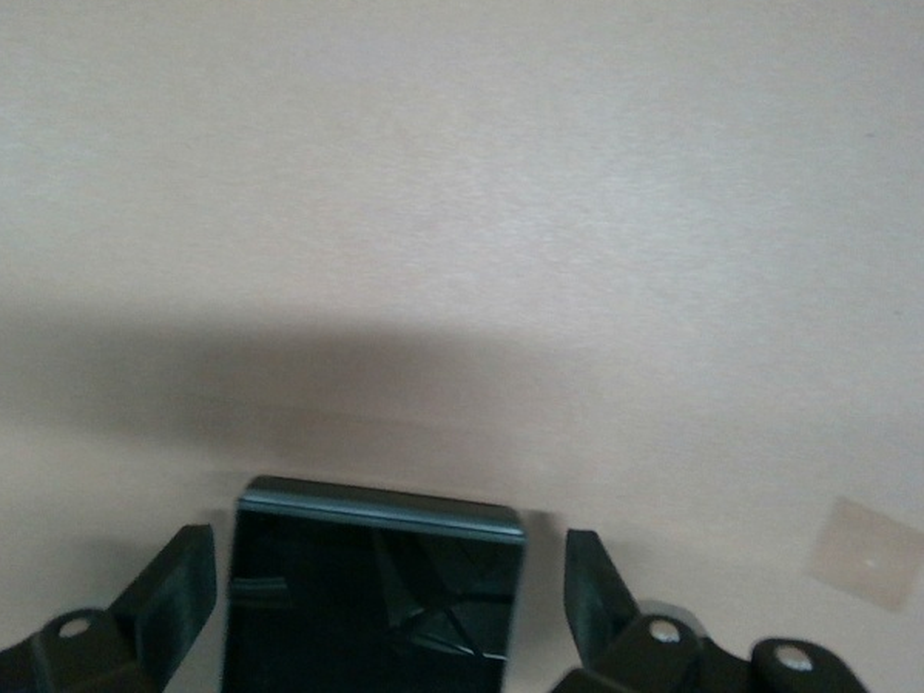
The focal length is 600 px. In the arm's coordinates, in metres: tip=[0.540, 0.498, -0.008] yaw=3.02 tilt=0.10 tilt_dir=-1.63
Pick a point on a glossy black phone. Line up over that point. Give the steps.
Glossy black phone: pixel (375, 594)
Where the gripper would land: (395, 542)
Error right in the image ≈ -0.004 m
Error up in the image ≈ -0.008 m
Image right, in the arm's axes = (cos(yaw), sin(yaw)) = (cos(3.02), sin(3.02)) = (-0.993, 0.121)
Image up, in the arm's axes = (-sin(yaw), cos(yaw)) = (-0.121, -0.993)
Move = error right * image right + error up * image up = -0.004 * (-0.993, 0.121) + (-0.008) * (-0.121, -0.993) = (0.005, 0.007) m
New position = tip + move = (0.540, 0.498) + (0.005, 0.007) = (0.545, 0.505) m
Distance to move = sqrt(0.005^2 + 0.007^2) = 0.009 m
Lined up to begin with (within 0.02 m)? 0.009 < 0.02, so yes
